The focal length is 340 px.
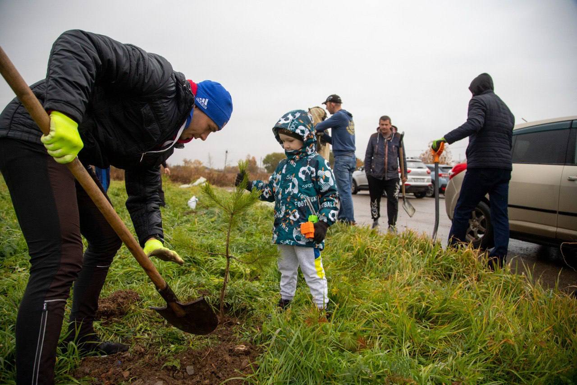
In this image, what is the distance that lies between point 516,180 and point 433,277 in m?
2.03

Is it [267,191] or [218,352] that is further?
[267,191]

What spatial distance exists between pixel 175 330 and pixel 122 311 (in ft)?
1.55

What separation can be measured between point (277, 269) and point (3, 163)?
6.77 feet

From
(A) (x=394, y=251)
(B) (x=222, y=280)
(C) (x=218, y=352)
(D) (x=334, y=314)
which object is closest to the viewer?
(C) (x=218, y=352)

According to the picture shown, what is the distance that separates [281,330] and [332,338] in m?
0.28

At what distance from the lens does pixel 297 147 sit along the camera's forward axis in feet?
7.98

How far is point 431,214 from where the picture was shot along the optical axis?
8.12m

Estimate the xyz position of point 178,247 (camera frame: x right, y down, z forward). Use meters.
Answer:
(-0.72, 0.36, 2.23)

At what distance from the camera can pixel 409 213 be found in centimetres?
575

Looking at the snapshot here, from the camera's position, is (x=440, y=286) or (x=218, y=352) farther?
(x=440, y=286)

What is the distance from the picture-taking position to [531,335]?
198cm

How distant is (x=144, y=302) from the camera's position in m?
2.39

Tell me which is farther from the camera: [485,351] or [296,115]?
[296,115]

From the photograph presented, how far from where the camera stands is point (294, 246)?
2.37m

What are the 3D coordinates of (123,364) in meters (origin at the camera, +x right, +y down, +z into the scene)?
(-0.86, 0.89, 1.77)

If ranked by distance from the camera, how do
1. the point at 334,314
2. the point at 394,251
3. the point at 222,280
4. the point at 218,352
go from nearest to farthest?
the point at 218,352, the point at 334,314, the point at 222,280, the point at 394,251

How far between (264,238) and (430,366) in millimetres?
2612

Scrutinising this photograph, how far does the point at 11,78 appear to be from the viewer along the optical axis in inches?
44.4

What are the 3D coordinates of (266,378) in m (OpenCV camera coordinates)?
(-0.11, 0.91, 1.66)

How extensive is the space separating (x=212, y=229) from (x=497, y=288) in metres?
3.24

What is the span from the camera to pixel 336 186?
2.33 meters

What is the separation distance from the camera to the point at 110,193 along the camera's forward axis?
711 cm
